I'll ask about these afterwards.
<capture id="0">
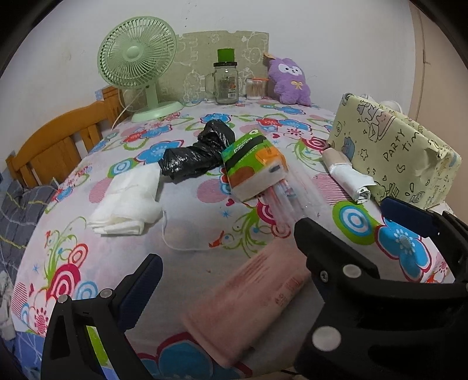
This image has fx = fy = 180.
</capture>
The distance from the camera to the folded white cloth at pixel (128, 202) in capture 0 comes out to 13.7 cm.
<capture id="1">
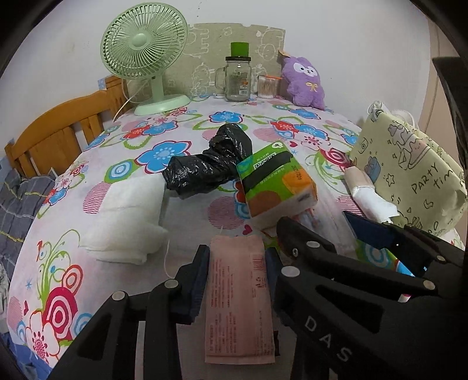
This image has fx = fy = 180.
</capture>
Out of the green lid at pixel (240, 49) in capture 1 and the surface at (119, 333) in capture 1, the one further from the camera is the green lid at pixel (240, 49) in capture 1.
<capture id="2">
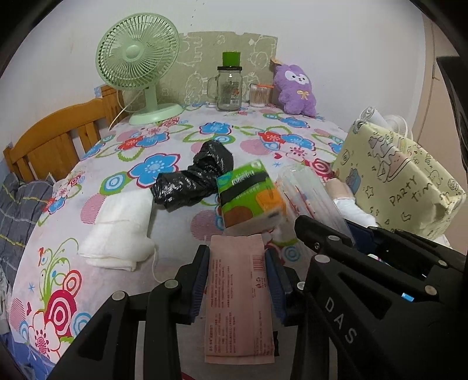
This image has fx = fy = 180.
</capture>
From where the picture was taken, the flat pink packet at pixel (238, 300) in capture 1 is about 9.4 cm away.
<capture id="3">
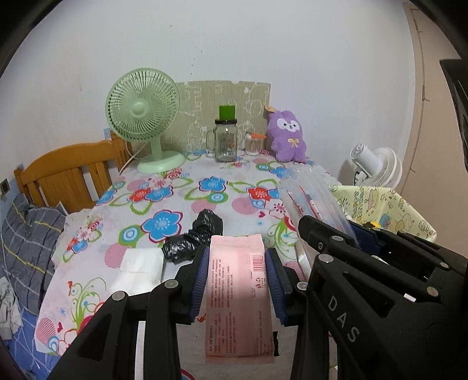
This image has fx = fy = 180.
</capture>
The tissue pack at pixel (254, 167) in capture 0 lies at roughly 15.2 cm from the camera.
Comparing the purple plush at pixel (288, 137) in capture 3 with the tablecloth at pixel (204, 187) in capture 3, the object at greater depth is the purple plush.
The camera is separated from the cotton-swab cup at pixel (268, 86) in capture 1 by 48.2 cm.
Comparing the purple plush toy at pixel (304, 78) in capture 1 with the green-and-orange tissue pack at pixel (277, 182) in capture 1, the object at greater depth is the purple plush toy.
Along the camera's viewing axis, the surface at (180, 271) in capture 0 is 11.9 cm out.
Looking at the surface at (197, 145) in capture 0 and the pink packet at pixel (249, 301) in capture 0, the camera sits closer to the pink packet at pixel (249, 301) in capture 0.
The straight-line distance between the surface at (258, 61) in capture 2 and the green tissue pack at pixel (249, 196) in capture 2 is 60.6 cm.
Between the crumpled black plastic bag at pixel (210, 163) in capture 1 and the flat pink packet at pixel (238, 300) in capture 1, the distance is 12.9 cm.
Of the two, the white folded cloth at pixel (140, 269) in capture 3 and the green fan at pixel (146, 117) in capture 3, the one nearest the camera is the white folded cloth.
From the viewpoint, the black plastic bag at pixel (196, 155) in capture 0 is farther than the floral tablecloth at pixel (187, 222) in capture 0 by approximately 4.0 cm.
